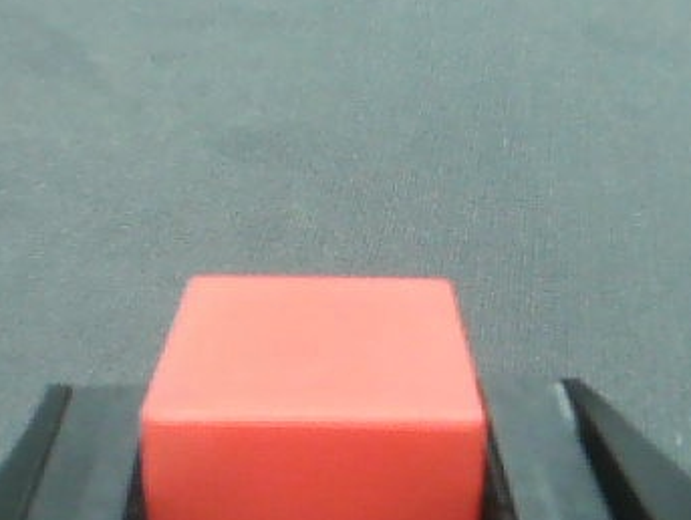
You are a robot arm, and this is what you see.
How far does the spot at <160, 258> lie from the point of view of this shot? A rough figure will do. Reply in plain English.
The camera's distance to the spot at <160, 258> comes out to 43 centimetres.
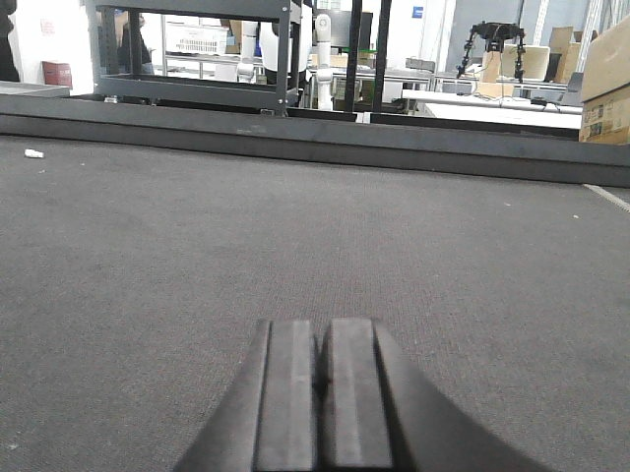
How far does the spot at <445, 412> lie from the point of view of this shot? A rough figure will do. Reply in plain English.
The camera's distance to the spot at <445, 412> comes out to 8 centimetres.
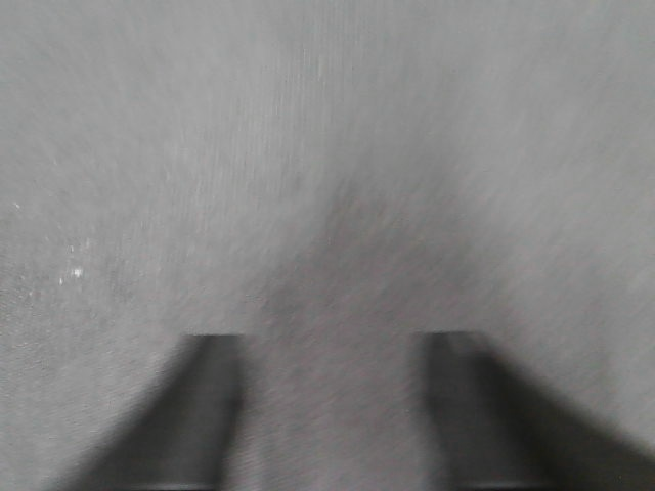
How far does the spot at <488, 149> lie from the point of view of this shot? A rough figure will do. Reply in plain English.
The camera's distance to the spot at <488, 149> comes out to 23 centimetres.
